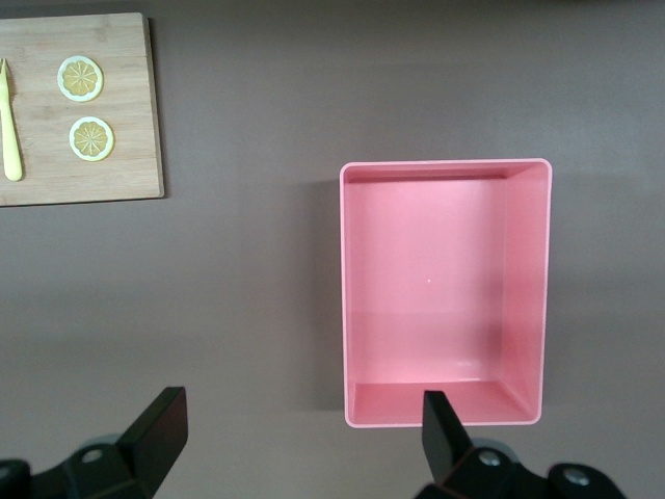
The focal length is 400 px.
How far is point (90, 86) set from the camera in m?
0.533

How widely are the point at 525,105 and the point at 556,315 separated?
29.8cm

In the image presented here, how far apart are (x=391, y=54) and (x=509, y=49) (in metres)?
0.158

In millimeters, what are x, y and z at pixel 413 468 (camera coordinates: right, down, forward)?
(118, 330, 607)

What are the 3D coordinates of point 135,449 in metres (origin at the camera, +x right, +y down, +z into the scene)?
(-0.057, 0.056, 0.113)

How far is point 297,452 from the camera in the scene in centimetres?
60.6

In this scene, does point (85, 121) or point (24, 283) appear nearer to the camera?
point (85, 121)

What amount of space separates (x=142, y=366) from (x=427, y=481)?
1.520ft

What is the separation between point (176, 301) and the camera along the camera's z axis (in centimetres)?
57.9

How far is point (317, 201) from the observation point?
0.559 meters

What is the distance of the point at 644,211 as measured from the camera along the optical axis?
1.818 ft

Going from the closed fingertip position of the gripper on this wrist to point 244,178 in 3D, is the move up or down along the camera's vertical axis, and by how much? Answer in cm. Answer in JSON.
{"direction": "up", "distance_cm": 16.1}

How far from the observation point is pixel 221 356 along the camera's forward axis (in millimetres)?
589

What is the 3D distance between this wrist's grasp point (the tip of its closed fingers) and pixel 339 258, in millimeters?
408

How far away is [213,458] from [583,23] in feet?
2.648

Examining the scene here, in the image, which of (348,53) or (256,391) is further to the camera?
(256,391)

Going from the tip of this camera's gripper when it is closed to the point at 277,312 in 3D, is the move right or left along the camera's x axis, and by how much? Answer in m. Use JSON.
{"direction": "left", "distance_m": 0.071}

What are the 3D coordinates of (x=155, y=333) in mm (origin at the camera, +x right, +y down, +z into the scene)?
(-263, 120, 586)

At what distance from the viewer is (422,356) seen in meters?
0.583

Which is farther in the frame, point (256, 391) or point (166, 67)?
point (256, 391)

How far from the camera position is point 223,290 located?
0.576 metres

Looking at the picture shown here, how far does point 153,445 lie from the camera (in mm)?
121

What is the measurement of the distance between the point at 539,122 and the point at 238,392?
573 mm

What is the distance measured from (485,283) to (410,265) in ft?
0.360

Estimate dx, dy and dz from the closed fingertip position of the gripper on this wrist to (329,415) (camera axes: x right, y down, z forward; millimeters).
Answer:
(3, 185, 435)
